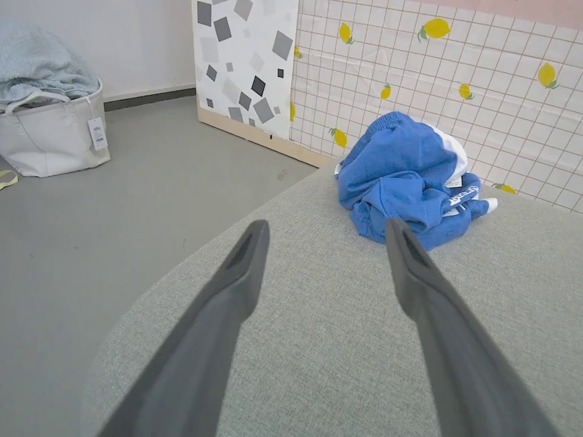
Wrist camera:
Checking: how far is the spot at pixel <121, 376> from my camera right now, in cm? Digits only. 20.8
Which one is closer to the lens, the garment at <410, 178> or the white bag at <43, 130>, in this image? garment
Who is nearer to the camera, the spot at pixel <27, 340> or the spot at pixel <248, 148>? spot at pixel <27, 340>
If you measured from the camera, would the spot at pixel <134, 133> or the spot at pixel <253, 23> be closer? spot at pixel <253, 23>
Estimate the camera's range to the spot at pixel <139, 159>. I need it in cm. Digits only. 123.9
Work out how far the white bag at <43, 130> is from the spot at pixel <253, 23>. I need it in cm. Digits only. 80.7
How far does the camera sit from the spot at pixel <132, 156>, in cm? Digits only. 125.4
